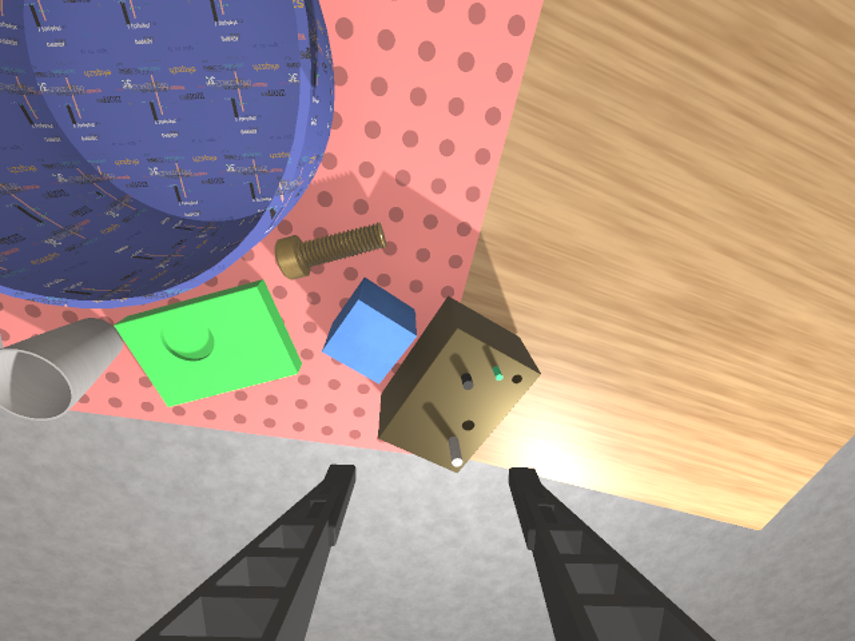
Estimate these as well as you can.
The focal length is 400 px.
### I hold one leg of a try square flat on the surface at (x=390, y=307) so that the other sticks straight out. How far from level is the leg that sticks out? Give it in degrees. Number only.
0

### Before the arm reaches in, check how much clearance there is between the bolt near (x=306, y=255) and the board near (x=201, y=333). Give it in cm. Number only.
2.6

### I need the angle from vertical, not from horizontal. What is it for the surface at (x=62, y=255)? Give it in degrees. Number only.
3

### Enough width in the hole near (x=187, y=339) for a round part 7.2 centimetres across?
No

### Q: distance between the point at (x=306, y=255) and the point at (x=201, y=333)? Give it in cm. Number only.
11.4

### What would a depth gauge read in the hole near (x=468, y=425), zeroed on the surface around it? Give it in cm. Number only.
1.0

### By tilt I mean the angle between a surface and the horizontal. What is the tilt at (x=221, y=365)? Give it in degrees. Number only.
0

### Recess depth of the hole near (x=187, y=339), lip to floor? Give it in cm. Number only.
0.4

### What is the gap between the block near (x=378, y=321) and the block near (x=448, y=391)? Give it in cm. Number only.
1.7

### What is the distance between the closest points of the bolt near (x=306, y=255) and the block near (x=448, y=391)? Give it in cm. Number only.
6.7

